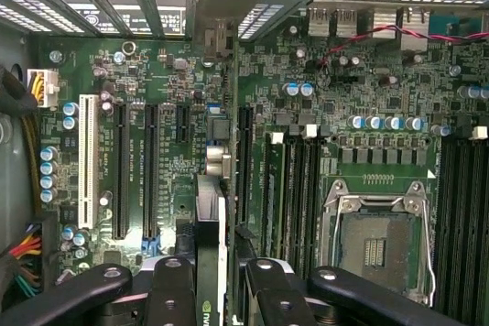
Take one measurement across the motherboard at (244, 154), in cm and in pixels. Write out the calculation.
Real span ≈ 27.7 cm
Edge pixels: (42, 137), (445, 172)
Span in pixels = √((445 − 42)² + (172 − 137)²) = 405 px
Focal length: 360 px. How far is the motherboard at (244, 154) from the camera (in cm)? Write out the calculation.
Depth = focal length × real span / span in pixels = 360 × 27.7 / 405 = 24.6 cm
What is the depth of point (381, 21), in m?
0.214
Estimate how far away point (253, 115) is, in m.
0.238
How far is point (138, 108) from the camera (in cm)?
24.1
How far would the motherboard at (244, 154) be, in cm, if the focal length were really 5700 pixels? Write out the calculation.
Depth = focal length × real span / span in pixels = 5700 × 27.7 / 405 = 389.9 cm
